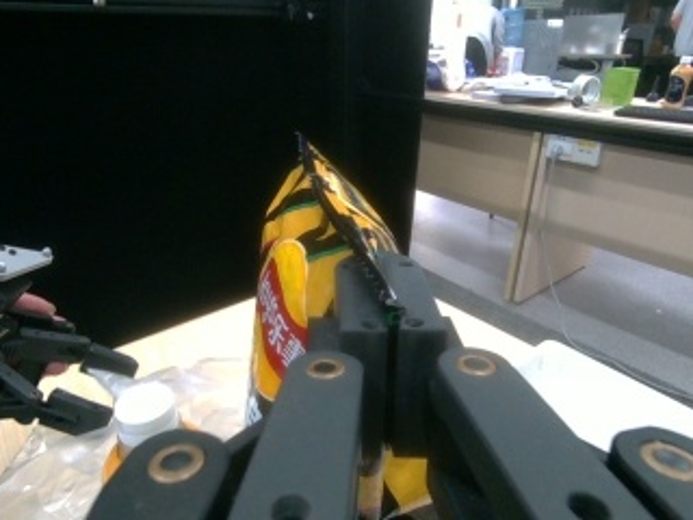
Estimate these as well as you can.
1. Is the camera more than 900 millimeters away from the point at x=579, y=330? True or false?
true
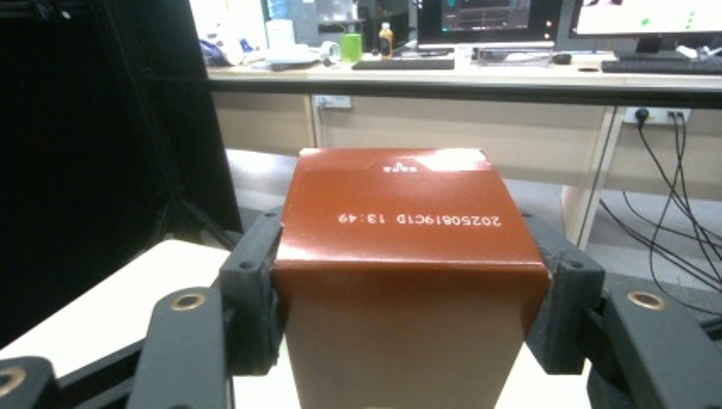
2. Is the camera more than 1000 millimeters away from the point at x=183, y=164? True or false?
true
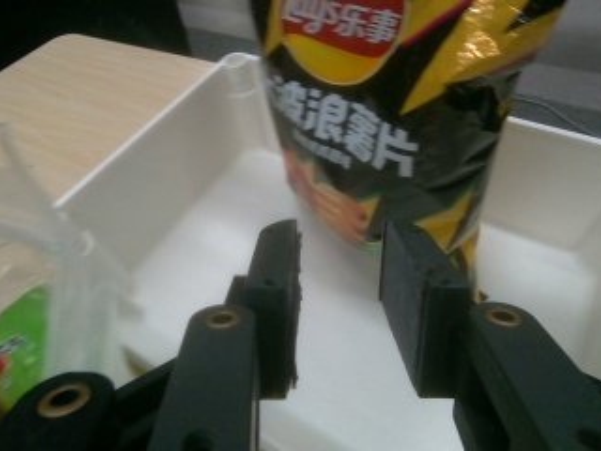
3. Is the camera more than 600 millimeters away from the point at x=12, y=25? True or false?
true
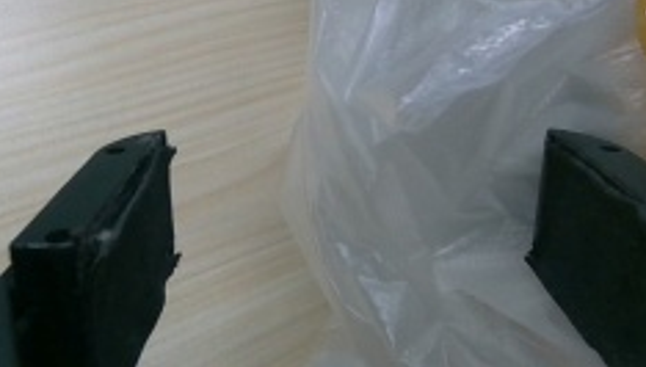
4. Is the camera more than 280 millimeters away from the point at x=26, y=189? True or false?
false
